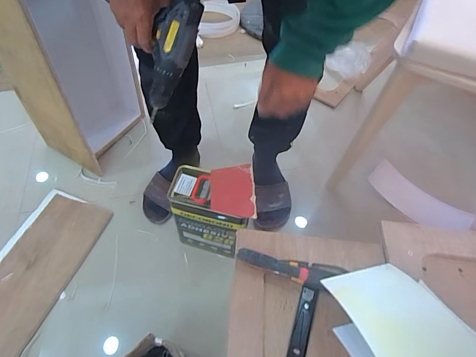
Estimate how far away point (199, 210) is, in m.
0.666
